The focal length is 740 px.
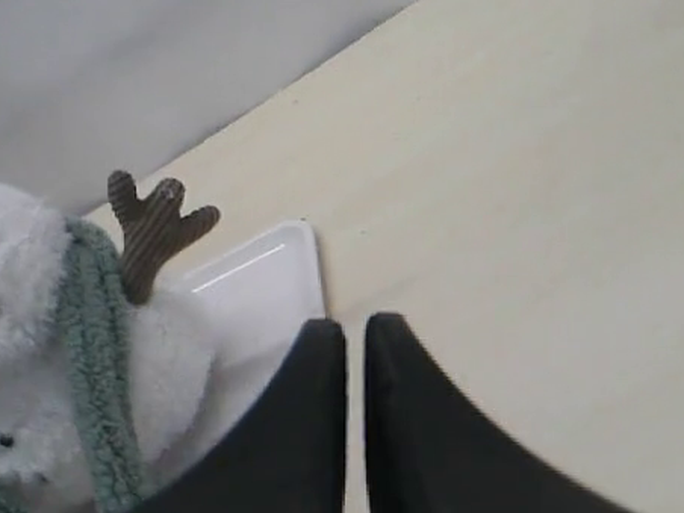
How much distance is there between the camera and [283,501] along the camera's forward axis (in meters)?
0.067

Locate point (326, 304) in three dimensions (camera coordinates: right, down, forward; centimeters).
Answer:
(-0.9, 2.8, 44.0)

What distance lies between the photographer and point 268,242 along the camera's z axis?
1.676 ft

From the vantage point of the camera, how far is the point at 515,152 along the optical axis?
0.444 metres

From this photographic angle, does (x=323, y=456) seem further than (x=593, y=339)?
No

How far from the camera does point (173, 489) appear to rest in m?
0.071

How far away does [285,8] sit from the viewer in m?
0.659

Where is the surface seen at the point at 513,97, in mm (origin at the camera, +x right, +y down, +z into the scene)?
(112, -104, 483)

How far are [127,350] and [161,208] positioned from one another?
0.225 feet

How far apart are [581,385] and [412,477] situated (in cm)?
26.4

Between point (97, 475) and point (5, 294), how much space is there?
87 mm

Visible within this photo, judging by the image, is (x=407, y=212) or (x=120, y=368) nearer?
(x=120, y=368)

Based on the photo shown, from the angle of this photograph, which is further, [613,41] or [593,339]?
[613,41]

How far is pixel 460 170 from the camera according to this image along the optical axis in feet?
1.511

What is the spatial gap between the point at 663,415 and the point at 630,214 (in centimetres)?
11.1

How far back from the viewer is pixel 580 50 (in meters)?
0.479

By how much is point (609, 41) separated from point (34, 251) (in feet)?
1.186

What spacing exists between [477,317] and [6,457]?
0.234 meters

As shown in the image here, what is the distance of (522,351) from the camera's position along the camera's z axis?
34.4cm

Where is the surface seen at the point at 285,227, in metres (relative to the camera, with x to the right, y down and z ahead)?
(-0.039, -0.020, 0.505)

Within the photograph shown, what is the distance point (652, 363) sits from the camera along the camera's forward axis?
309 millimetres

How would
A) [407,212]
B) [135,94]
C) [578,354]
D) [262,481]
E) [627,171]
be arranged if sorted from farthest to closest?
[135,94], [407,212], [627,171], [578,354], [262,481]

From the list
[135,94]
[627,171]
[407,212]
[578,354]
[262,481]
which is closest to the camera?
[262,481]
